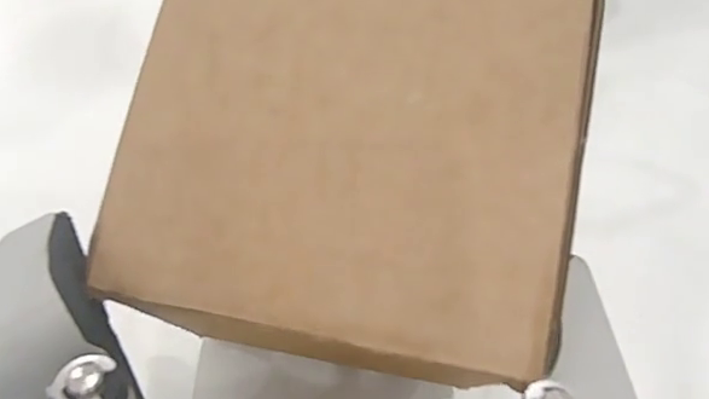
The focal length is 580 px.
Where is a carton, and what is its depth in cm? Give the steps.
Position in the image: (352, 140)
Opposite edges: (152, 35), (588, 114)
Size in the image = √((588 − 152)² + (114 − 35)²) = 443 px
True size ≈ 8.4 cm
Depth = focal length × true size ÷ size in the image = 580 × 8.4 ÷ 443 = 11.0 cm
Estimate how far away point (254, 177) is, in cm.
10.2
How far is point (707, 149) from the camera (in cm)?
23.1
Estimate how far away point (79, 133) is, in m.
0.222
